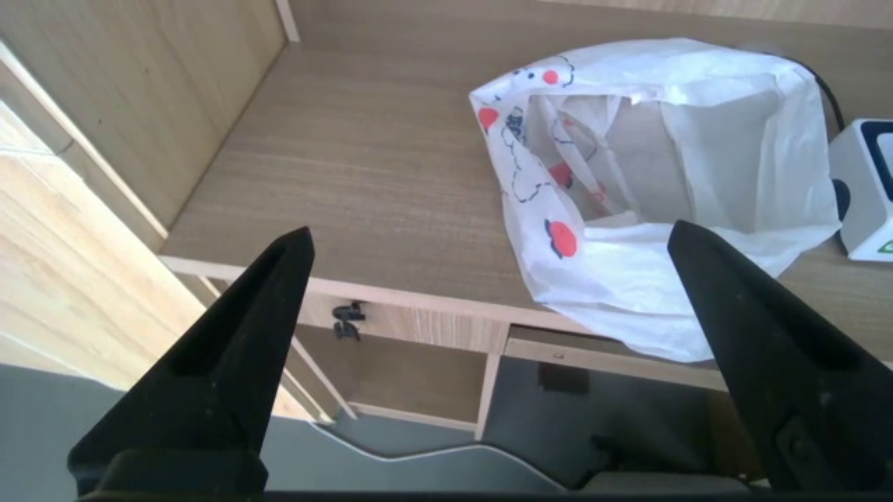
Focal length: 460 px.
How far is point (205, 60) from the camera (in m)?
0.442
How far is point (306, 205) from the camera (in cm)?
43.8
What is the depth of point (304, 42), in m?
0.582
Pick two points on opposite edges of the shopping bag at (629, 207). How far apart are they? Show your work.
Physical size ≈ 27.4 cm
Edge pixels: (509, 241), (829, 151)
Apparent size = √((829 - 509)² + (241 - 151)²) = 332 px
